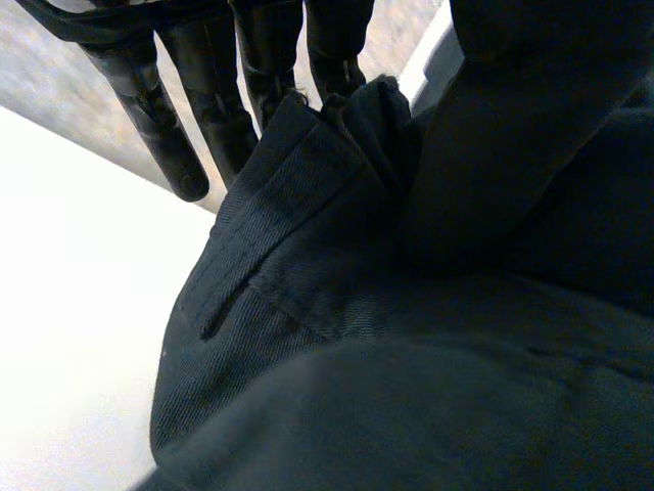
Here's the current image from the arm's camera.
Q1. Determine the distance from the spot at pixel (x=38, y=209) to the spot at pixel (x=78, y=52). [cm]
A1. 18.9 centimeters

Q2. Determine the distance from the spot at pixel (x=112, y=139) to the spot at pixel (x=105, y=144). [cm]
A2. 1.0 centimeters

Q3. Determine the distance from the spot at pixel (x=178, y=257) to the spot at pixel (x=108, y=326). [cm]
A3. 9.0 centimeters

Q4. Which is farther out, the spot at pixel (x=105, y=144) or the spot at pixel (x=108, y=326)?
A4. the spot at pixel (x=105, y=144)

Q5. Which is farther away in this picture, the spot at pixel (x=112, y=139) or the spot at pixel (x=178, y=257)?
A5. the spot at pixel (x=112, y=139)

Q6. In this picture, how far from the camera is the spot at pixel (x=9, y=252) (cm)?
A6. 29.8 centimeters

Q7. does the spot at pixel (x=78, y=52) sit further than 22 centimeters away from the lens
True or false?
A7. true

